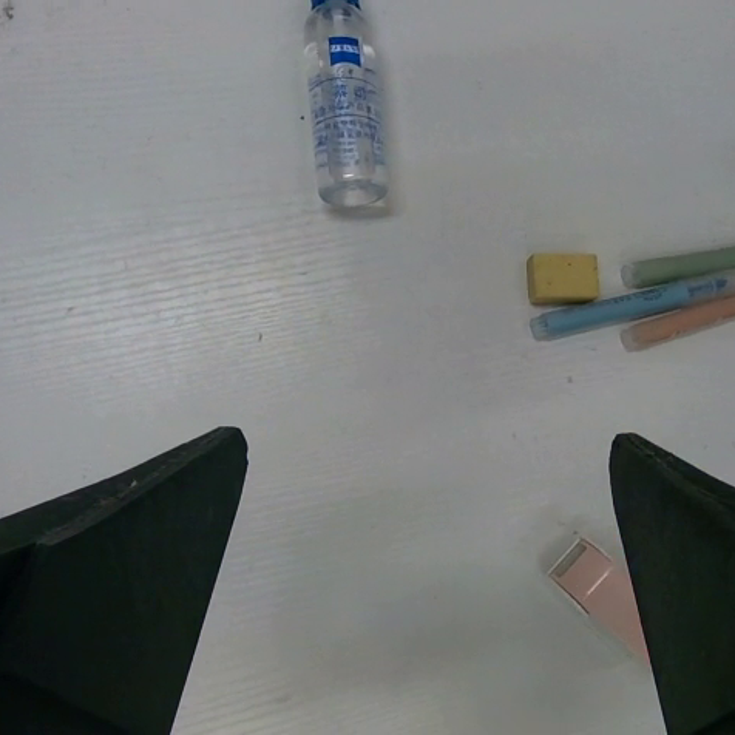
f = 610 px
### What depth does the camera see the small beige block near [561, 278] at?
a: 6.8 cm
b: 28.9 cm
c: 14.0 cm
b

### From this photo, how wide is the small beige block near [561, 278] in centimeters?
2.4 cm.

### Give an estimate of the overall length of the small beige block near [561, 278].
a: 2.2 cm
b: 5.4 cm
c: 8.4 cm
d: 3.4 cm
d

